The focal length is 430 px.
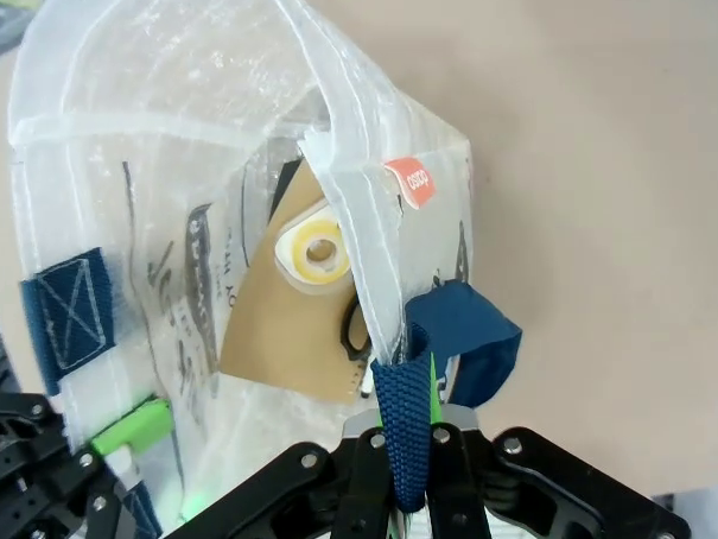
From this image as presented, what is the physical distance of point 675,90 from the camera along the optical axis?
0.290 meters

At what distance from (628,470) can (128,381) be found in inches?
21.52

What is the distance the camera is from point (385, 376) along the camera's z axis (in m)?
0.093

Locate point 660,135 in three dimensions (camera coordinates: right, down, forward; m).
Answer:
(0.271, -0.122, 0.308)

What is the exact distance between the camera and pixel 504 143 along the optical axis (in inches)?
13.37

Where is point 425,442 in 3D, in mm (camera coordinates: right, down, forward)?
(15, 40, 93)

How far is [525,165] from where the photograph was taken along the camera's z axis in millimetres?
342

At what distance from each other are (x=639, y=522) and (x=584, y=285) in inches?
13.39

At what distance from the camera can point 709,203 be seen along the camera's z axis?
0.315 meters

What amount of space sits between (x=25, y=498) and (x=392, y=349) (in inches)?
5.44

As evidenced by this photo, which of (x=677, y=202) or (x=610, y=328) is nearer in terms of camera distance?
(x=677, y=202)

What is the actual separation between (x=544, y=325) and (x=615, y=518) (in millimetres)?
341

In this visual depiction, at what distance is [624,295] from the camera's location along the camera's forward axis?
1.185ft

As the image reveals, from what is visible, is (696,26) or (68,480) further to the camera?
(696,26)

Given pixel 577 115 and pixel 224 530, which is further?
pixel 577 115

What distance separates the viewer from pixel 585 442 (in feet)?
1.372

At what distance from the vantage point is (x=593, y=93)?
0.310 m
